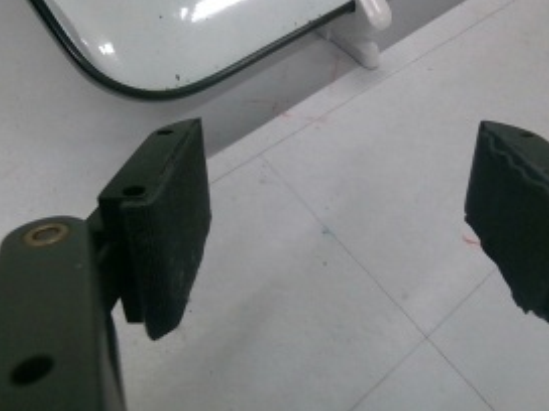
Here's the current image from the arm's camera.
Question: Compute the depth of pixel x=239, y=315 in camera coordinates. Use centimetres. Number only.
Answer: 14.6

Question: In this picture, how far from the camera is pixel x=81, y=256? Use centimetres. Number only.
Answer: 7.2

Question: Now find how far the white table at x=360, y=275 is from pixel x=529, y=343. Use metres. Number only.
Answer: 0.061

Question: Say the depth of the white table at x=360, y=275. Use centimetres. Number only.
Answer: 15.3

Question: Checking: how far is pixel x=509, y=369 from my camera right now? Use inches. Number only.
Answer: 5.4

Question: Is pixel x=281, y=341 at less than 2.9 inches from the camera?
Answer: no

